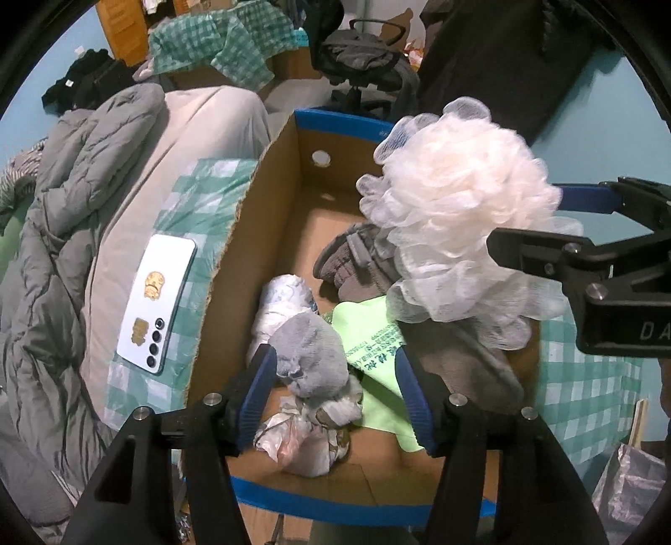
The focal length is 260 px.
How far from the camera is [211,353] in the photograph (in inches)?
5.76

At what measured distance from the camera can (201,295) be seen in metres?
0.252

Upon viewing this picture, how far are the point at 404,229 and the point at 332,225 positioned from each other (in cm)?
14.1

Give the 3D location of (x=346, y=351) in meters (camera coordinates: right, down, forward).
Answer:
(0.009, 0.051, 0.188)

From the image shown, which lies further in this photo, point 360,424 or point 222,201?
point 222,201

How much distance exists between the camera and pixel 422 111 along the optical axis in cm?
88.8

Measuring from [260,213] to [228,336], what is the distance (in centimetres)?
9.8

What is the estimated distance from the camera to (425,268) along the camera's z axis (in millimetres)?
141

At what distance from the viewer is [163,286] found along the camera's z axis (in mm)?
247

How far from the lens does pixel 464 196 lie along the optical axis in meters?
0.122

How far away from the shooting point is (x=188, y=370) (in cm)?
22.5

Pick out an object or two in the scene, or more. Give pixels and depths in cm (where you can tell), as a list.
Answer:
- lime-green cloth (368, 331): 18.8 cm
- grey balled sock (310, 360): 15.4 cm
- checked cloth (201, 210): 28.4 cm
- rumpled grey quilt (63, 210)
- white phone (157, 305): 24.0 cm
- open cardboard box (251, 234): 18.5 cm

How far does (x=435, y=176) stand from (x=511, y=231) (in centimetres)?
6.0

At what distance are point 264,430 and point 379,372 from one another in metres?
0.113

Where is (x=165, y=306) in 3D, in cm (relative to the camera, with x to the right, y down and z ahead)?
(-18.5, 2.6, 24.0)

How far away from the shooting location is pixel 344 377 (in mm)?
171

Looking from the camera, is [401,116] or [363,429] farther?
[401,116]

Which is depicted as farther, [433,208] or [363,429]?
[363,429]
